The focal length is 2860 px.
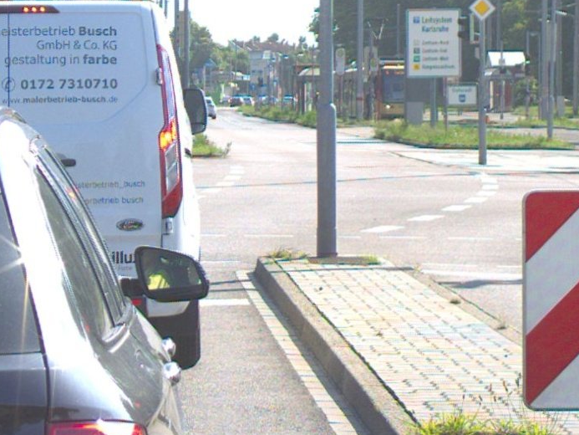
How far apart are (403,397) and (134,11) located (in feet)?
9.39

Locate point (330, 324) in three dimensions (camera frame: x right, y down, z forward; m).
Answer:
(0.24, 0.63, 17.14)

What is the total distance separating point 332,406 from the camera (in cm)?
1372

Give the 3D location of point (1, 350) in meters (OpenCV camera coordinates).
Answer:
(-0.46, 0.21, 4.56)

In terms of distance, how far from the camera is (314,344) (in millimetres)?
17045

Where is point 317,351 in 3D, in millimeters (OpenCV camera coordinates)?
(159, 761, 16435)

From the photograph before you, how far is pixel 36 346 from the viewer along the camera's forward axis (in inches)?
186

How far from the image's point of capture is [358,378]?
1467 centimetres

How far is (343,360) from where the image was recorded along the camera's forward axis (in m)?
15.9

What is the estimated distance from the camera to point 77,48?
14699 mm

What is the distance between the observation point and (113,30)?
14757 mm

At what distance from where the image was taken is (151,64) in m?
14.7

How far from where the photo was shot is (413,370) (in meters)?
14.4
